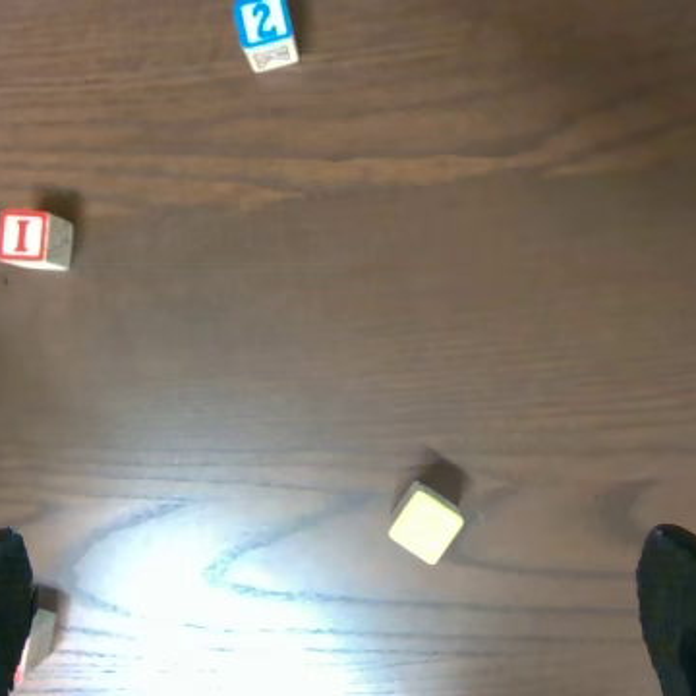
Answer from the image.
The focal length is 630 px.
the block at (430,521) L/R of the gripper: right
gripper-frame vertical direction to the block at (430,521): down
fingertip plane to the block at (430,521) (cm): 19.6
